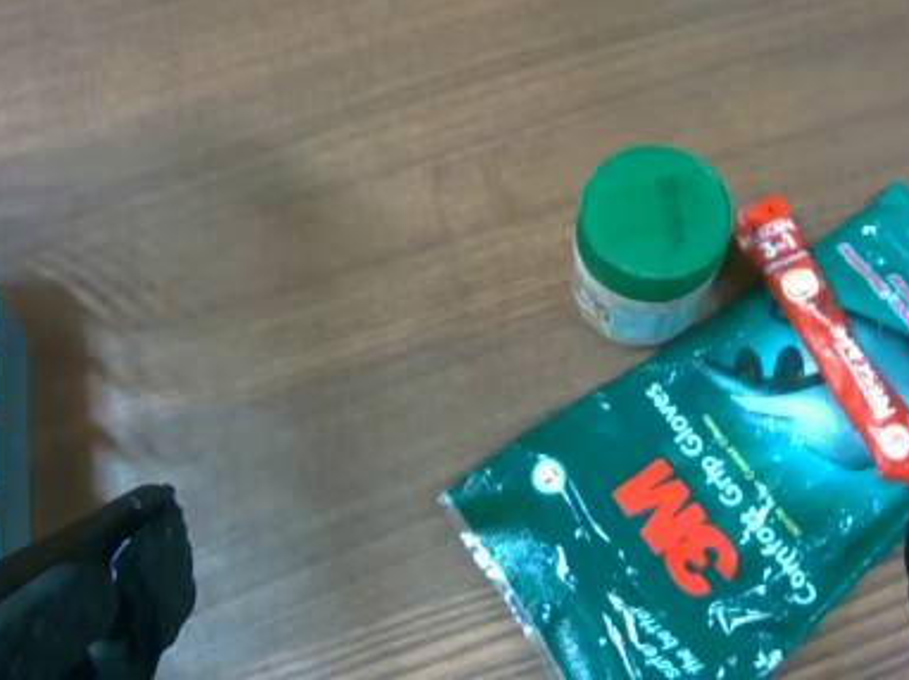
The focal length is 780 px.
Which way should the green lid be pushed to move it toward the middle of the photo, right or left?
left
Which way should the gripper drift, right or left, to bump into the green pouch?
right
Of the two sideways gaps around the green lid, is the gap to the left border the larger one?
yes
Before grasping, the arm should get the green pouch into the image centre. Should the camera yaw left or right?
right
